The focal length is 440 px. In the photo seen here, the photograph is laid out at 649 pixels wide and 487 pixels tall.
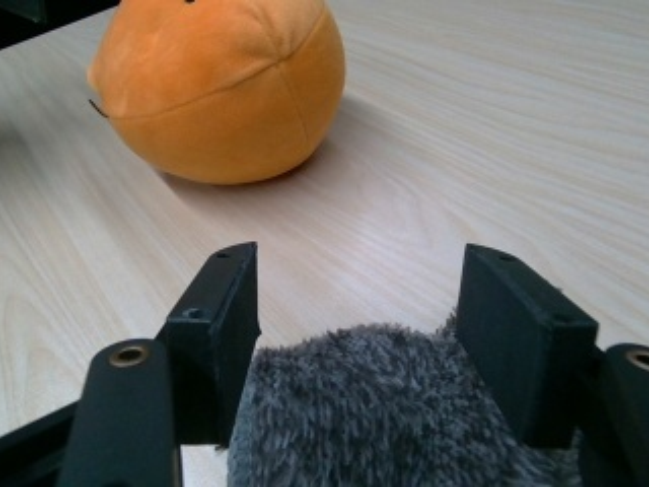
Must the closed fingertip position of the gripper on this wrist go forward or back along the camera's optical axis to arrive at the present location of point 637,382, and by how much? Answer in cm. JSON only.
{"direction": "back", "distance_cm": 5.2}

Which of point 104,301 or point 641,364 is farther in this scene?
point 104,301

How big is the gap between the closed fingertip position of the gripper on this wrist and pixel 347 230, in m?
0.107

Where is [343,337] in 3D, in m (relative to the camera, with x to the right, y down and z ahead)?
(0.006, 0.030, 0.139)

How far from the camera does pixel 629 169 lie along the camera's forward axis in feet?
0.731

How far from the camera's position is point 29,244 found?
24.2cm

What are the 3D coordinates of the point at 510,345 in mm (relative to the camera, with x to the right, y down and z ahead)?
(33, 18, 79)

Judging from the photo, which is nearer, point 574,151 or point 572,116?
point 574,151

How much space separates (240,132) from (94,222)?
0.361ft

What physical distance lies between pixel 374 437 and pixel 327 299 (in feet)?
0.269

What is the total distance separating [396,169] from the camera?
0.805 feet

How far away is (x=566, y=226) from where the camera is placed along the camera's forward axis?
0.665ft

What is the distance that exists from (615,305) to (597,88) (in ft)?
0.554

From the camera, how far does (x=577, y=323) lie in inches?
2.68

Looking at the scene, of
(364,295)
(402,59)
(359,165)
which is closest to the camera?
(364,295)

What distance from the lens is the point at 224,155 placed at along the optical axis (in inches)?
8.29

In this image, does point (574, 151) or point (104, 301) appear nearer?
point (104, 301)

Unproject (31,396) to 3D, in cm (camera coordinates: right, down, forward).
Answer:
(-11.9, 6.2, 17.6)

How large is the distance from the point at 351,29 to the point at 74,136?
0.245 m

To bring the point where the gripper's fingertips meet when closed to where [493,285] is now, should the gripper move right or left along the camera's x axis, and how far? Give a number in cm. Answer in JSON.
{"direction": "right", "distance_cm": 2.6}

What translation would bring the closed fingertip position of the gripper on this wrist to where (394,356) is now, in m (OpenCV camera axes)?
(0.014, 0.027, 0.020)

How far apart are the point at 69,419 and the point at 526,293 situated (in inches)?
3.00

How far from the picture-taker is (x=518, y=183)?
8.88 inches

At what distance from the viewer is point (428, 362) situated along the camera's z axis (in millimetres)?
130

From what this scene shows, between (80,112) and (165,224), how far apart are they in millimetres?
179

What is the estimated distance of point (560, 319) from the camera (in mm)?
69

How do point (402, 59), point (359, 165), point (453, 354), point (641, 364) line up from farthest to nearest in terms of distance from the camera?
point (402, 59) > point (359, 165) > point (453, 354) > point (641, 364)
